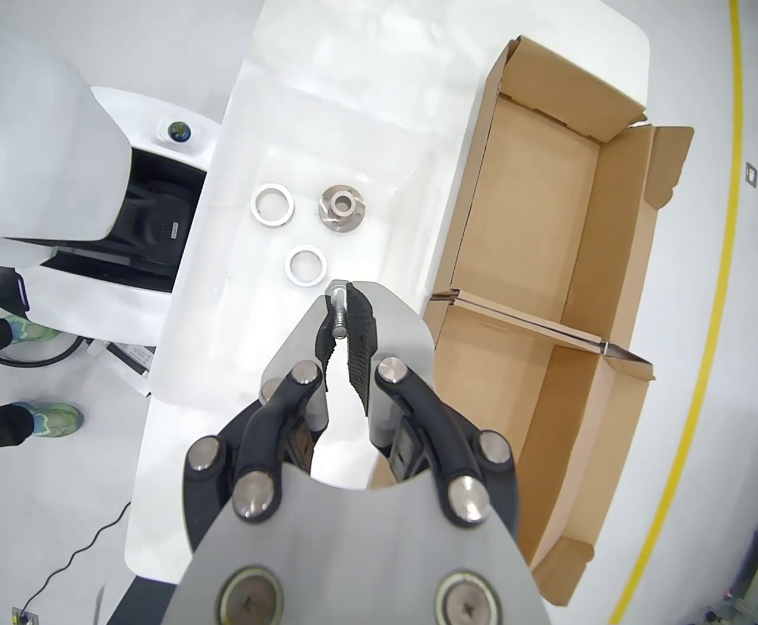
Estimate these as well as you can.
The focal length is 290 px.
gripper opening for the flanged hub (mm) = 55
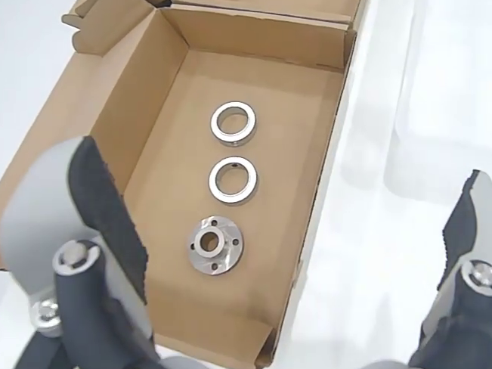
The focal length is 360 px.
gripper opening for the metal flange hub (mm) = 52
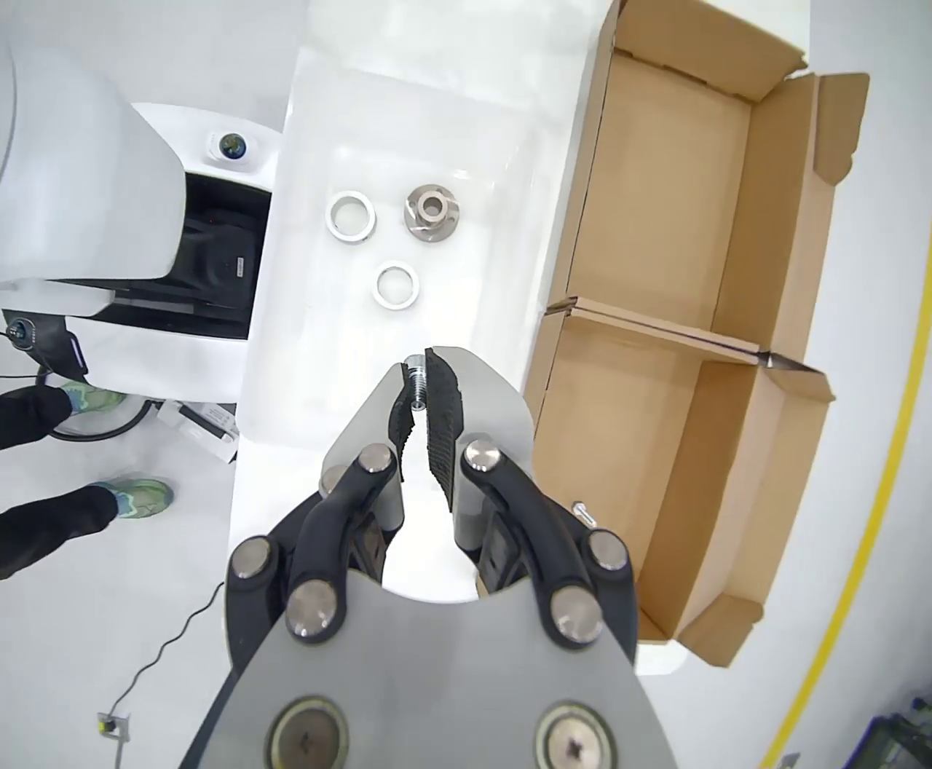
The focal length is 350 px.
gripper opening for the hub (mm) = 56
